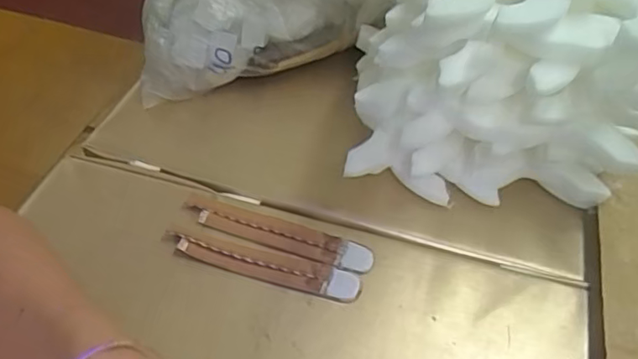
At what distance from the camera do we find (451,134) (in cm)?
44.9

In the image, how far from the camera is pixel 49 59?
65.14 inches

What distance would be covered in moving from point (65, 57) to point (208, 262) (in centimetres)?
144.8

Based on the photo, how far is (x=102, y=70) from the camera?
1625 millimetres

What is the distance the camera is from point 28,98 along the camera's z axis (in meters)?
1.61

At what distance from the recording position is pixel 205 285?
16.78 inches

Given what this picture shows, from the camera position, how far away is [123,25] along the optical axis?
76.77 inches

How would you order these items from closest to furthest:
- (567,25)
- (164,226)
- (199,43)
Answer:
(567,25)
(164,226)
(199,43)

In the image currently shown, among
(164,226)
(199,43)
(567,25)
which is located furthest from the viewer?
(199,43)

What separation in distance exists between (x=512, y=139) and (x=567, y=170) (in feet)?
0.23

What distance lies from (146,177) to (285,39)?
0.18 metres

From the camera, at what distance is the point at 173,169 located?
50.0 cm

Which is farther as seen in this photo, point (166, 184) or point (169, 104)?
point (169, 104)

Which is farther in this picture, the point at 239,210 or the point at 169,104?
the point at 169,104

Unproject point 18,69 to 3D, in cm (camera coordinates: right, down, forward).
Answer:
(-85.8, -31.6, 164.2)

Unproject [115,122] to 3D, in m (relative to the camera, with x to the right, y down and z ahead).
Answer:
(-0.186, -0.052, 0.524)

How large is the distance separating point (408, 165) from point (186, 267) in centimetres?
19.9

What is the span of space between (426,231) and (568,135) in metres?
0.13

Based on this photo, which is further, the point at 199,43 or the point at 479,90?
the point at 199,43

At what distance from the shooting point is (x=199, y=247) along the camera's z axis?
1.423ft

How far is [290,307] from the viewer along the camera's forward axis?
0.41 meters

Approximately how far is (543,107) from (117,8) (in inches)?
72.52

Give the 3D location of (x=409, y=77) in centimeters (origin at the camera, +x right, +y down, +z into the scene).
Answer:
(7.1, -8.0, 44.9)
